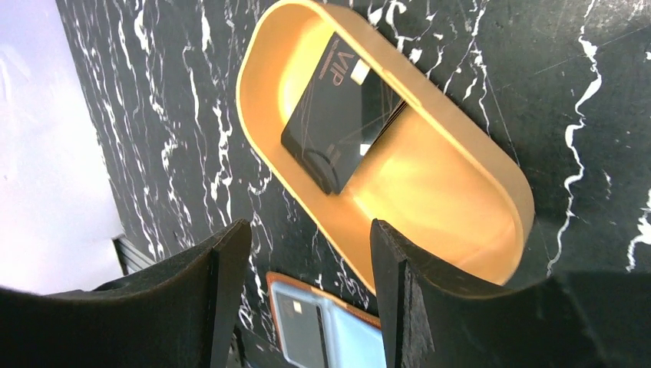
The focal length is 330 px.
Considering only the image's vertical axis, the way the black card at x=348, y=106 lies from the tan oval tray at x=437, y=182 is up.
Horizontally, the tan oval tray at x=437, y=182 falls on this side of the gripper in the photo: right
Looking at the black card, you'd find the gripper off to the left in this shot.
